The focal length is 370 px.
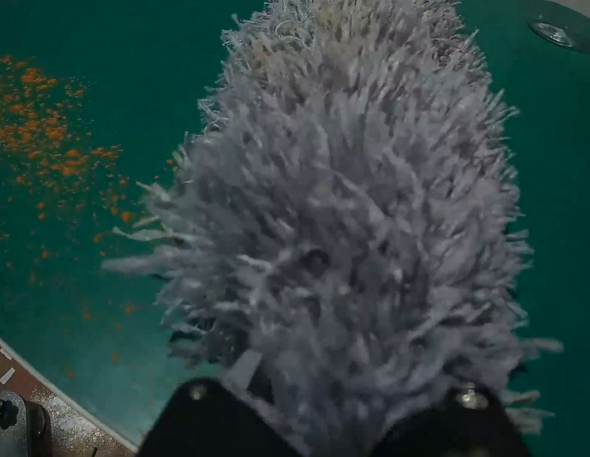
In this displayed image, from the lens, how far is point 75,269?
0.12 meters

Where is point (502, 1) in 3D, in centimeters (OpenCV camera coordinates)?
(22.3, -25.0, 34.3)

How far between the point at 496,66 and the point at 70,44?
11.44 inches

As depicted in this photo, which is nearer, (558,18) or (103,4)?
(103,4)

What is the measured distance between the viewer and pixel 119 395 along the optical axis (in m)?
0.10

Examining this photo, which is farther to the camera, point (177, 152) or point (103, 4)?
point (103, 4)

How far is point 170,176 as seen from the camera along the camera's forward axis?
151mm

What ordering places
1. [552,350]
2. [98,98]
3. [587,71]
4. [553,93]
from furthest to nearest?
[587,71]
[553,93]
[98,98]
[552,350]

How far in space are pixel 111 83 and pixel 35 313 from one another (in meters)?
0.13

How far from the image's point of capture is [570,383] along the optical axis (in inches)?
4.30

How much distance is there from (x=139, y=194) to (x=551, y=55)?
0.34 meters

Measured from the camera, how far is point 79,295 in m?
0.12

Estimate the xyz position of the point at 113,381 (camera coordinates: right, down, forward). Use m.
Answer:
(-0.052, 0.044, 0.103)

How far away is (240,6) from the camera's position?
25.7cm

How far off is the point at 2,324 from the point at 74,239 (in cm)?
3.7

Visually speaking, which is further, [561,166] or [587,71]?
[587,71]

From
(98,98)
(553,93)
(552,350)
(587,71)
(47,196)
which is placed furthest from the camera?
(587,71)

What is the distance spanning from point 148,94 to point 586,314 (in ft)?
0.74

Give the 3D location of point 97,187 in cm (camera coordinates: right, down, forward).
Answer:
(-7.9, -1.6, 14.4)

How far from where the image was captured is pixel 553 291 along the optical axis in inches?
5.18

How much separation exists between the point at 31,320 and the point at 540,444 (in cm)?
16.5

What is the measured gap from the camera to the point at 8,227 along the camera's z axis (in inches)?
5.11

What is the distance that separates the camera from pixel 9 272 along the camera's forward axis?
0.12 metres
